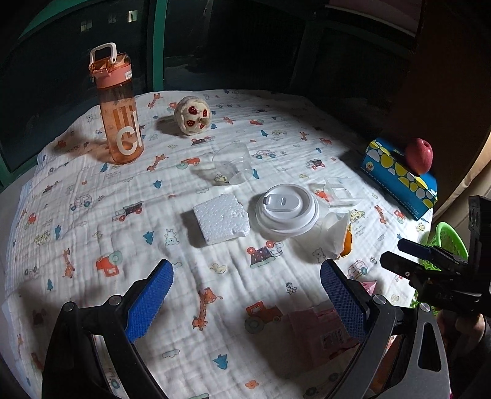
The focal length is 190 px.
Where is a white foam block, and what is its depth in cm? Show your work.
Position in the image: (221, 219)
Edge pixels: (199, 228), (245, 210)
Span in the image = √((245 − 199)² + (228 − 210)²) = 49 px
Actual span ≈ 6.3 cm
Depth = focal length × actual span / span in the image = 190 × 6.3 / 49 = 24.4 cm
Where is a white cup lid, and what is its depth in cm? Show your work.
Position in the image: (287, 209)
Edge pixels: (257, 223), (316, 198)
Span in the image = √((316 − 257)² + (223 − 198)²) = 64 px
Actual span ≈ 9.3 cm
Depth = focal length × actual span / span in the image = 190 × 9.3 / 64 = 27.6 cm
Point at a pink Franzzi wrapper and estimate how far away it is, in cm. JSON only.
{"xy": [322, 331], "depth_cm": 16.8}
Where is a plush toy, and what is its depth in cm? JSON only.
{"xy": [193, 115], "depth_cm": 35.4}
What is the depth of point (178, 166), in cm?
32.4
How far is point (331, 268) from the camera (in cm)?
9.7
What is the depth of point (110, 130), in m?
0.255
